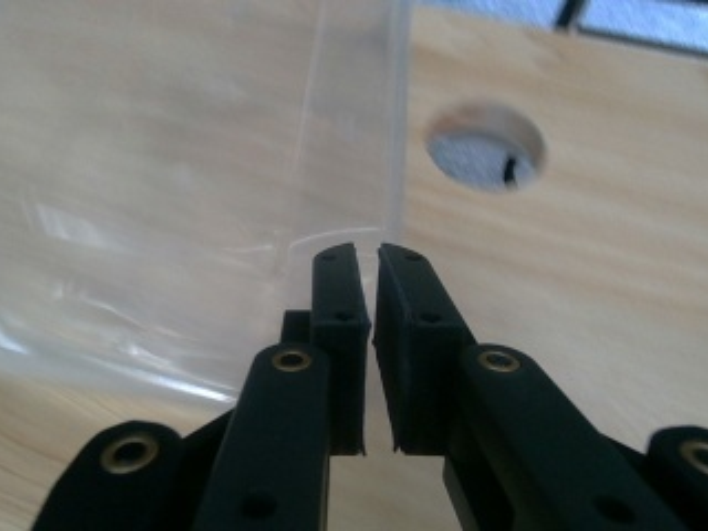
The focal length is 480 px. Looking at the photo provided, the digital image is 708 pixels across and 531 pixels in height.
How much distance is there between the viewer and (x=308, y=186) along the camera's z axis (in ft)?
0.650

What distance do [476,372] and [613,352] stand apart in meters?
0.117

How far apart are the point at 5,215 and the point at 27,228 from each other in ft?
0.046

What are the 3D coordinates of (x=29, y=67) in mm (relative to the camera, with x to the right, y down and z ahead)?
(-169, -104, 237)

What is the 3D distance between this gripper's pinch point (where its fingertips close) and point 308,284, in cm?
6.6

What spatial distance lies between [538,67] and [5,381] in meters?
0.259

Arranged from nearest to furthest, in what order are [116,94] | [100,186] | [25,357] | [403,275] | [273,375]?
[273,375] < [403,275] < [25,357] < [100,186] < [116,94]

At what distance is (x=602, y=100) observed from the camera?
22.2cm

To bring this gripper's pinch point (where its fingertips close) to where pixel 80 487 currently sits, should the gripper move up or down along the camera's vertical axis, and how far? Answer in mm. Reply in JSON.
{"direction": "down", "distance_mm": 16}

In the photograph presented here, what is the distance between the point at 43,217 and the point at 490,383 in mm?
196

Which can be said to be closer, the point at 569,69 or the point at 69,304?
the point at 69,304

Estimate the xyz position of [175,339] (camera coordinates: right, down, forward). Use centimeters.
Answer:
(-6.3, 2.6, 16.6)

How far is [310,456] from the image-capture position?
2.15 inches

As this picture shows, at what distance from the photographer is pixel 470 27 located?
0.815 ft

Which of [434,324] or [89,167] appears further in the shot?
[89,167]

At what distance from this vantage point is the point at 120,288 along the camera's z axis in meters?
0.175

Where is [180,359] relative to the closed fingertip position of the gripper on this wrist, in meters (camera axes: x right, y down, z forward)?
(-0.060, 0.024, 0.049)

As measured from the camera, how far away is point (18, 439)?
148 mm

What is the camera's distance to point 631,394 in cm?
15.9

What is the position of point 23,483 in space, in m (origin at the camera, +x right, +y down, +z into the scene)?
(-0.104, 0.068, 0.142)

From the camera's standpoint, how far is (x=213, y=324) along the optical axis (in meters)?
0.168

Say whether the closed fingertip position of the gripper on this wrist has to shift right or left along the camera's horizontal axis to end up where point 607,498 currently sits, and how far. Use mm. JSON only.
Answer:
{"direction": "right", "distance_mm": 25}

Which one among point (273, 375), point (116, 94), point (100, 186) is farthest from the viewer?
point (116, 94)

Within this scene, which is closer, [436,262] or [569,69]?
[436,262]

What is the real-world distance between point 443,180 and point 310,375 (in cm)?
14.6

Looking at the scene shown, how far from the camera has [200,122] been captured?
217 mm

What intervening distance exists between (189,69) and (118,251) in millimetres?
107
